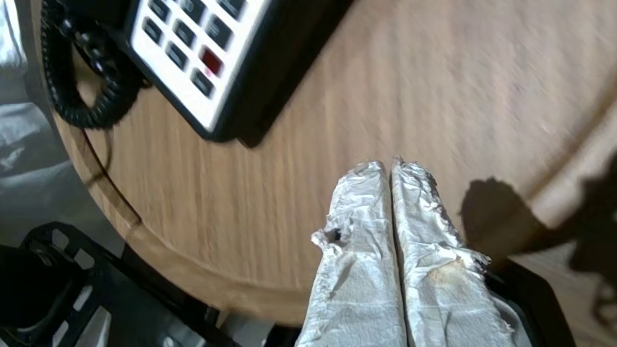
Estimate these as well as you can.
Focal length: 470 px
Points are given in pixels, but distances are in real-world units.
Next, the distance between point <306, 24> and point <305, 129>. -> roughly 2.1 in
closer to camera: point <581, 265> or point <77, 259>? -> point <77, 259>
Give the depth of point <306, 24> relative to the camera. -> roughly 8.5 in
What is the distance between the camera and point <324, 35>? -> roughly 9.3 in
